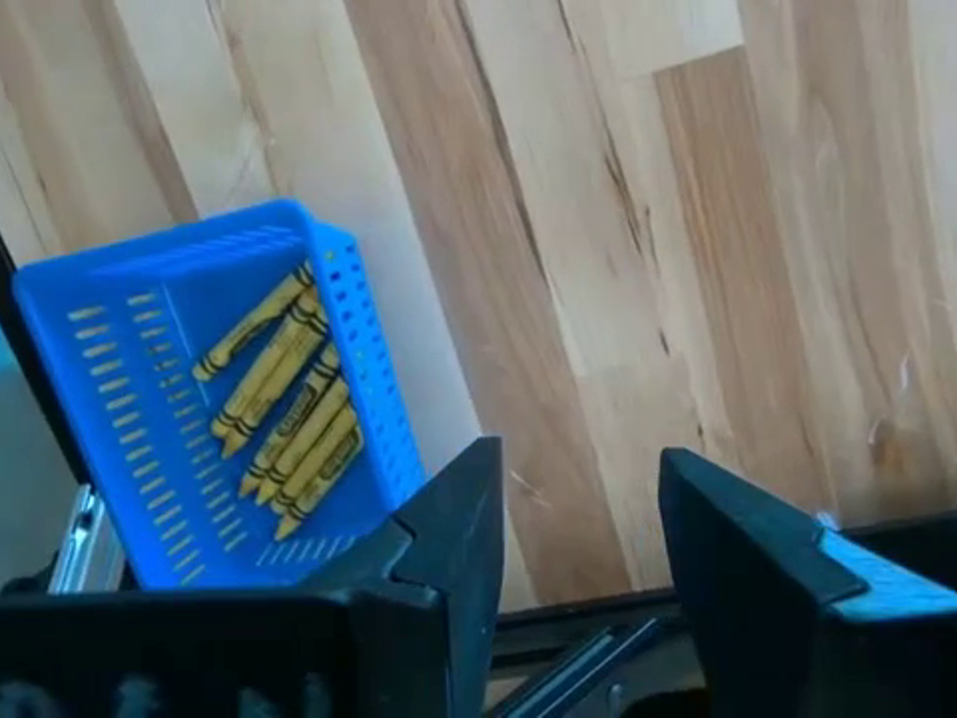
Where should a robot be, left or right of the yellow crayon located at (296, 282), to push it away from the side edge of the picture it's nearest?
left

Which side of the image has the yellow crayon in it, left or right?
left

